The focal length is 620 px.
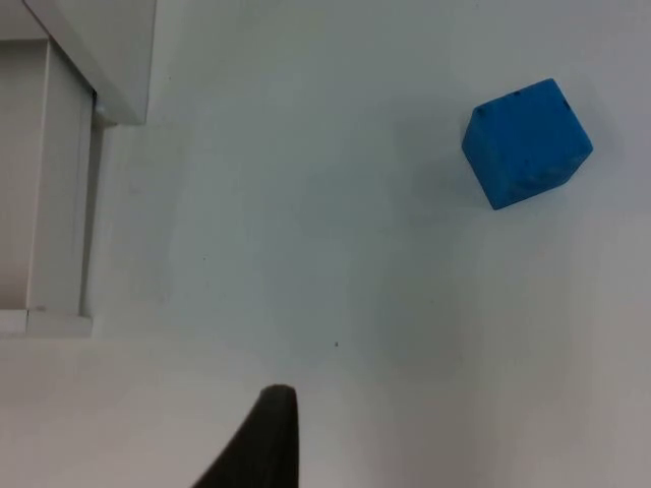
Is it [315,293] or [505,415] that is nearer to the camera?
[505,415]

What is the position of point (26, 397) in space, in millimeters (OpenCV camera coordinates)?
(-178, 81, 376)

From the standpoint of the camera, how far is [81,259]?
0.389 meters

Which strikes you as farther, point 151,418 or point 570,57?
point 570,57

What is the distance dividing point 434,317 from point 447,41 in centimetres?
19.5

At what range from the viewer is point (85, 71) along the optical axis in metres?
0.363

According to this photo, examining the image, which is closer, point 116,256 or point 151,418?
point 151,418

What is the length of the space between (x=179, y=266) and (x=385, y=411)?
0.511 feet

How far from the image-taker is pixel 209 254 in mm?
395

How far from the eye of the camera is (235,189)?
1.336 ft

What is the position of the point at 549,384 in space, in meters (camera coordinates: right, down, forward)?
(0.129, 0.070, 0.357)

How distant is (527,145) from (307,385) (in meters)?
0.186

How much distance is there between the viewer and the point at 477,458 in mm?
348

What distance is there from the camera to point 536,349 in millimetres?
364

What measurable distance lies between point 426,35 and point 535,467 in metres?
0.288

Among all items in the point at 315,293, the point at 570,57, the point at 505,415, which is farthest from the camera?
the point at 570,57

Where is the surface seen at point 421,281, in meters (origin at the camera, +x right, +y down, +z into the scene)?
(0.060, 0.012, 0.380)

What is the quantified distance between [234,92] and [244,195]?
7.8 centimetres

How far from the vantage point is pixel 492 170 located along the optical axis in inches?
14.39

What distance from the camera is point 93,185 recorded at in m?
0.415

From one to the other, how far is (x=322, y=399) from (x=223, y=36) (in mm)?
264

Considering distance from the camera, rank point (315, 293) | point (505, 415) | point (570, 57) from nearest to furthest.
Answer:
point (505, 415) < point (315, 293) < point (570, 57)

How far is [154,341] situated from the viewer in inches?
14.99
